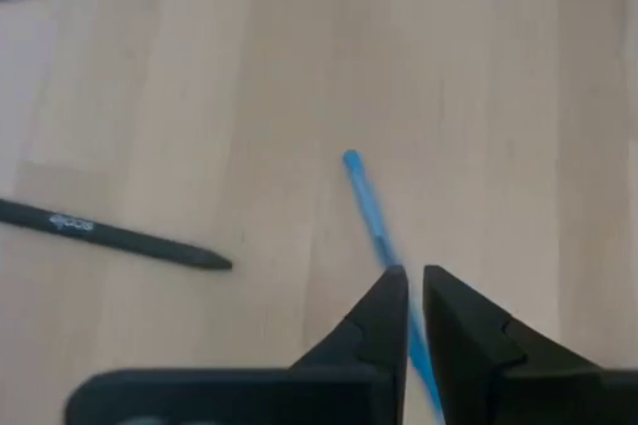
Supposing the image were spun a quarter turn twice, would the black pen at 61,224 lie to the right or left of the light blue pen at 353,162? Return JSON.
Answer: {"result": "right"}
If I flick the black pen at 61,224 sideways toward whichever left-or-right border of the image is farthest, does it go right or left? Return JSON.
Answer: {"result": "right"}
